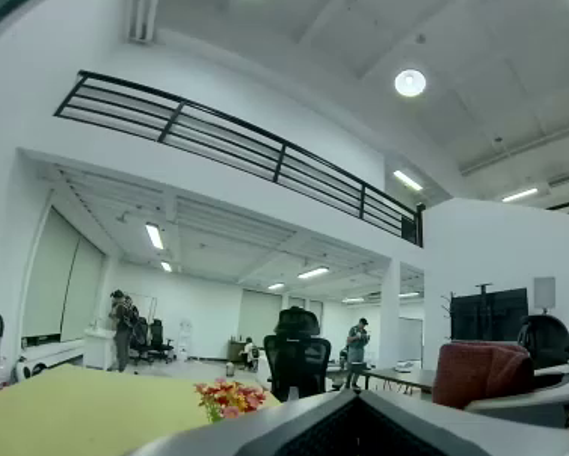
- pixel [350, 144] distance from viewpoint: 4.33m
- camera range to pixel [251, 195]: 2.86m
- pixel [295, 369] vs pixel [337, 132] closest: pixel [295, 369]
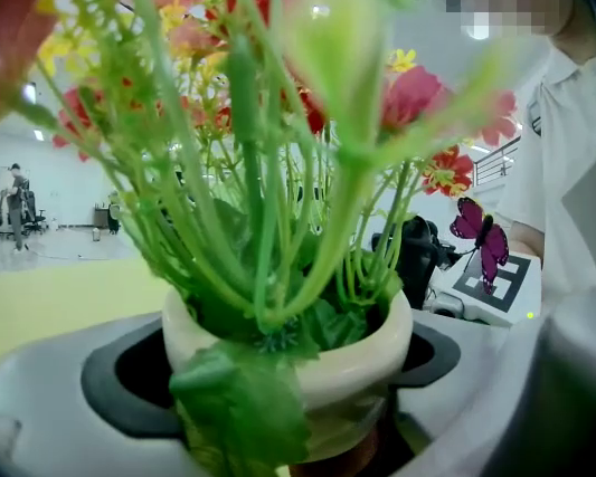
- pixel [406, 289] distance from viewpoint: 0.98m
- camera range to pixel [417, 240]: 0.93m
